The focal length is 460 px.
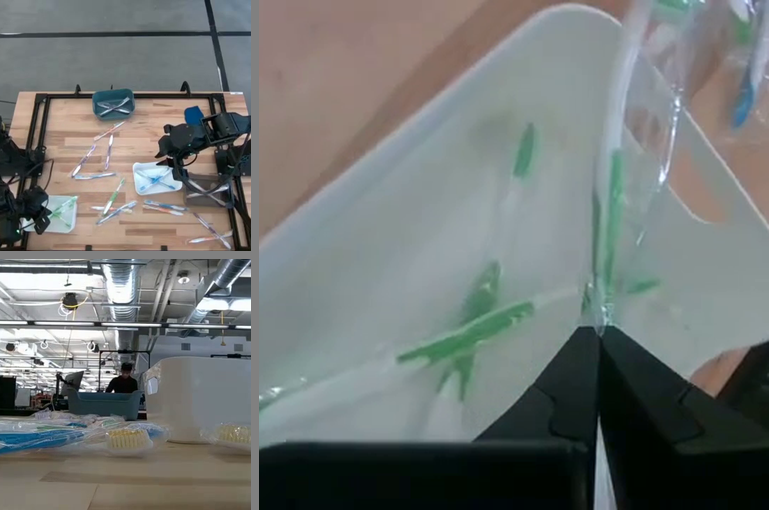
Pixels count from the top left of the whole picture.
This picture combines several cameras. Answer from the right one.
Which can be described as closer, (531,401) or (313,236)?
(531,401)

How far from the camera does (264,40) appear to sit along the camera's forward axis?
190 mm

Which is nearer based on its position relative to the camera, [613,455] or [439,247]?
[613,455]

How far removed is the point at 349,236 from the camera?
0.20m

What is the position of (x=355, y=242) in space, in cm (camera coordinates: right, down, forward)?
(-6.4, -0.5, 19.5)

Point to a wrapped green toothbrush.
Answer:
[612,213]

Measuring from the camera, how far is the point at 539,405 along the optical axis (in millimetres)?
67

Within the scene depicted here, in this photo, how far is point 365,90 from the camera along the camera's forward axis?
200 mm

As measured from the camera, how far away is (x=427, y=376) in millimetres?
196

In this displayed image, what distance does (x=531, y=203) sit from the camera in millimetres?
212

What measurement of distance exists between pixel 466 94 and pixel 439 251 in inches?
2.80

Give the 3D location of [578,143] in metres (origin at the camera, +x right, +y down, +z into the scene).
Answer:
(0.031, -0.053, 0.216)

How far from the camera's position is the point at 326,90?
0.643 feet

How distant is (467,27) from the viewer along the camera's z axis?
21.1 centimetres

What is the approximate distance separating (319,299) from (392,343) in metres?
0.03

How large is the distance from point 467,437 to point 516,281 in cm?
7.0

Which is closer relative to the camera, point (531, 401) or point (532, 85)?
point (531, 401)

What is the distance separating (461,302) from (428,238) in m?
0.03
